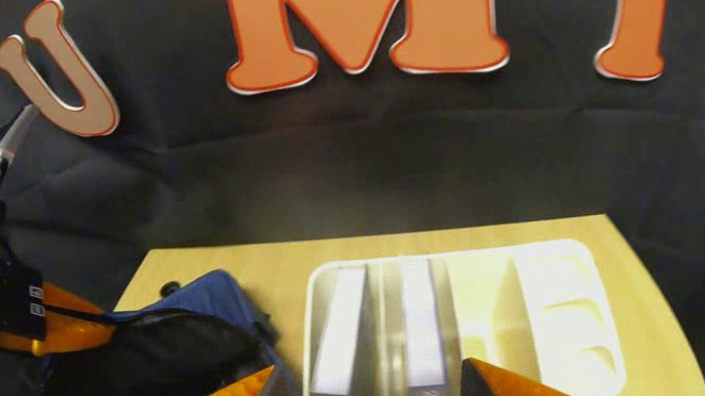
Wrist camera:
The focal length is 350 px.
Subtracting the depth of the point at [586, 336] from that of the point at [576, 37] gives 0.08m.
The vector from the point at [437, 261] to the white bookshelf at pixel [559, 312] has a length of 0.17m.
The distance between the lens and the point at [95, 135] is 0.48m.
